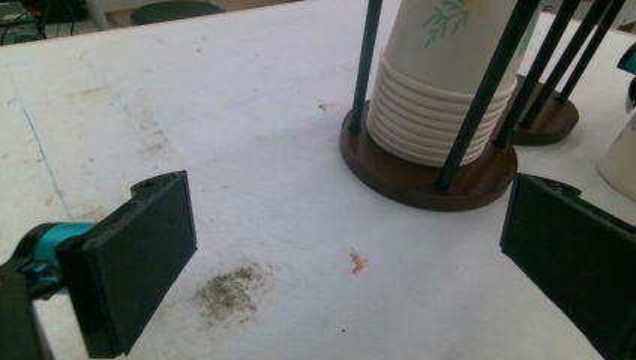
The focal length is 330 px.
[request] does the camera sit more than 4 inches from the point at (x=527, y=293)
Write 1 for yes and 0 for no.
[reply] 1
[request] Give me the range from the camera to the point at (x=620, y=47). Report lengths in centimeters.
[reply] It's 40.8 centimeters away.
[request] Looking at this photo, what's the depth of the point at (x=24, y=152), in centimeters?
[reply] The depth is 18.7 centimeters.
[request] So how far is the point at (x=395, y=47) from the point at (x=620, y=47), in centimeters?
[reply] 43.1 centimeters or so.
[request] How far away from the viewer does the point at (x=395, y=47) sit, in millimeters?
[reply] It's about 164 millimeters away.
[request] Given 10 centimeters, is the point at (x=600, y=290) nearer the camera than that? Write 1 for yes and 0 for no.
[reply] 1
